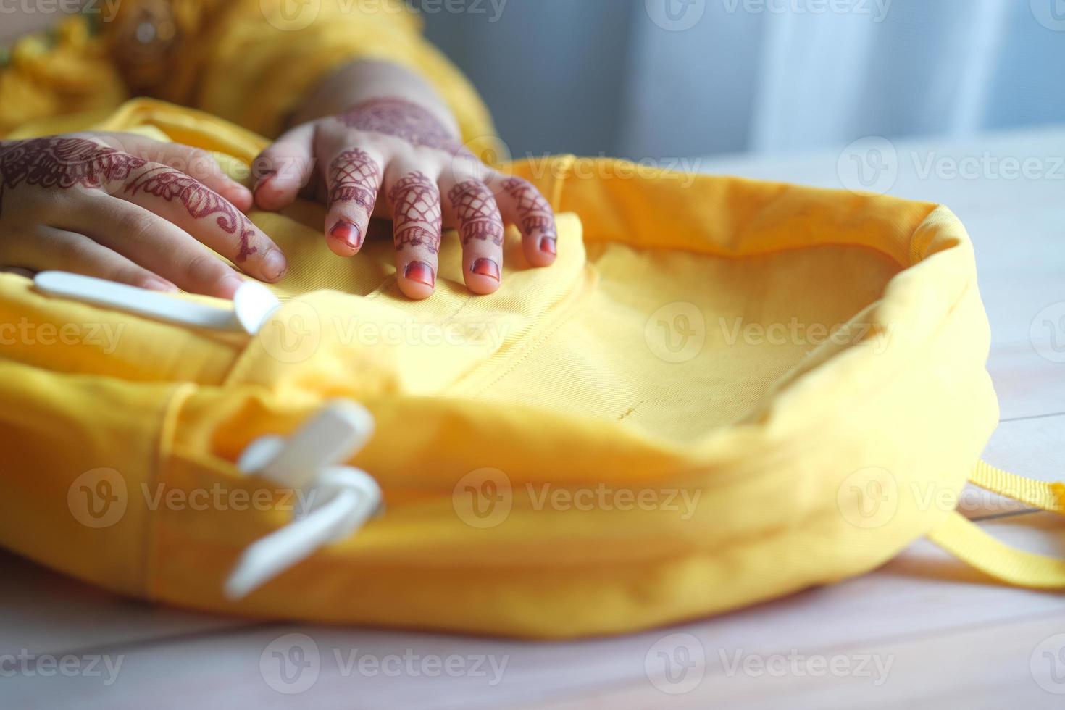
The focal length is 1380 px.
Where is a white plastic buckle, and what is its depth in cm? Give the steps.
Location: (165, 306)
Opposite edges: (33, 282), (272, 314)
Size in the image = √((272 - 33)² + (314 - 282)²) = 241 px
Real size ≈ 6.0 cm
Depth = focal length × real size / size in the image = 1380 × 6.0 / 241 = 34.4 cm
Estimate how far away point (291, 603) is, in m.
0.326
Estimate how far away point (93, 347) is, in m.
0.340
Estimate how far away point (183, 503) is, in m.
0.323
